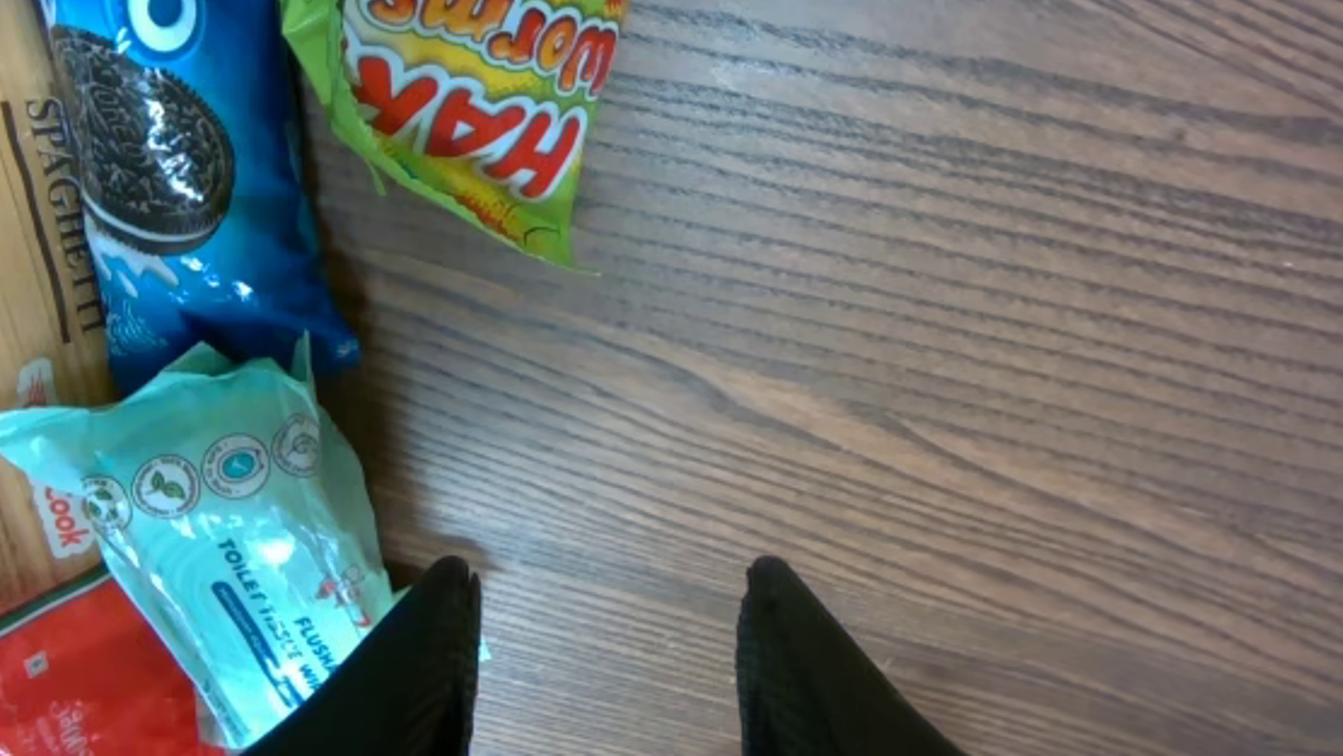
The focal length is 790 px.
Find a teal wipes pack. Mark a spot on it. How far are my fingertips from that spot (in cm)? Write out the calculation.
Where the fingertips would meet: pixel (592, 600), depth ≈ 9.5 cm
Teal wipes pack: pixel (206, 467), depth ≈ 17.3 cm
Ahead = object depth - fingertip depth = 17.3 - 9.5 = 7.8 cm
Right of the fingertips ≈ -8.6 cm
Down from the fingertips ≈ -0.2 cm
Distance = sqrt(ahead^2 + right^2 + down^2) = sqrt(7.8^2 + (-8.6)^2 + (-0.2)^2) = 11.6 cm
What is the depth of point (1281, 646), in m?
0.276
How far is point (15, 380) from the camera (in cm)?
17.6
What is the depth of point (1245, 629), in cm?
27.2
